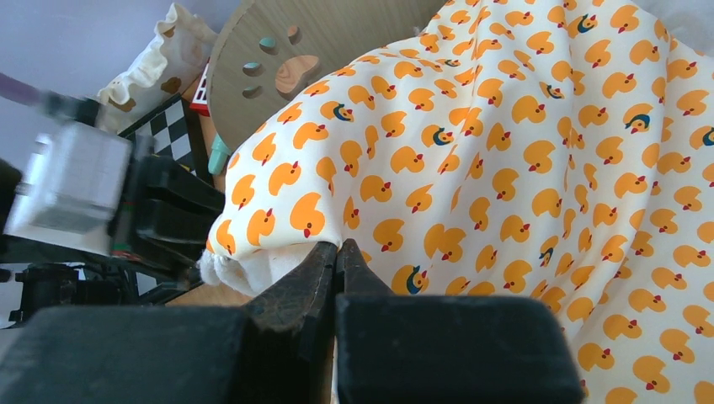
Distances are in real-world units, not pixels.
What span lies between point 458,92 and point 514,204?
0.228 feet

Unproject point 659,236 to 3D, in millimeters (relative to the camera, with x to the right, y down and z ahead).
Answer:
(194, 23, 226)

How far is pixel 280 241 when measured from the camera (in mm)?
146

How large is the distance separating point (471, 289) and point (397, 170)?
7.4 centimetres

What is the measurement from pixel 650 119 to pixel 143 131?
0.672m

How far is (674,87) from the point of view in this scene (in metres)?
0.235

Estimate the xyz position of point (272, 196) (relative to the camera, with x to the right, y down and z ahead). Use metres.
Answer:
(-0.034, -0.001, 0.152)

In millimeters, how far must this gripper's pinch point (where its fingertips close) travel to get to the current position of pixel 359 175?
36

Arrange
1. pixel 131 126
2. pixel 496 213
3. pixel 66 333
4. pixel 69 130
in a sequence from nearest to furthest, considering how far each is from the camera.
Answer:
pixel 66 333
pixel 69 130
pixel 496 213
pixel 131 126

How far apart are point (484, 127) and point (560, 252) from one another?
87 mm

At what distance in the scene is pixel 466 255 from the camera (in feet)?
0.616

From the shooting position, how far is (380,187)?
175 mm

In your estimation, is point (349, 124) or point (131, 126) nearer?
point (349, 124)

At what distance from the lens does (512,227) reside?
195 millimetres

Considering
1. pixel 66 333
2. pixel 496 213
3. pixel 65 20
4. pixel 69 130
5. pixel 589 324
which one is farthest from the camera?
pixel 65 20

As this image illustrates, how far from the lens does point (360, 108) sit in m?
0.177

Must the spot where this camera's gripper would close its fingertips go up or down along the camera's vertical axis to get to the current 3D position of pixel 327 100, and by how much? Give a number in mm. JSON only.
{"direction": "up", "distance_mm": 66}

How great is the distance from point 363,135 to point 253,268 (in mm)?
80

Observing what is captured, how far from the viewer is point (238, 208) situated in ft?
0.528

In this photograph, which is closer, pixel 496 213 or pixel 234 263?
pixel 234 263

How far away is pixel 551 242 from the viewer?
19.7 cm

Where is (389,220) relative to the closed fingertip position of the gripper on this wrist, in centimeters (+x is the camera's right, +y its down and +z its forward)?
(2.3, -0.8, 2.5)

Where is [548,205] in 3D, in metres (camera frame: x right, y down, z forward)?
(0.106, 0.003, 0.195)

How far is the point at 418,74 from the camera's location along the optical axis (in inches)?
8.00

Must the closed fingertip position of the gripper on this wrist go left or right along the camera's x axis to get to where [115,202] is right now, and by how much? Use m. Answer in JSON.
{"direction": "left", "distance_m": 0.110}

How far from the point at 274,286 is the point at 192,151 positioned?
0.532 meters
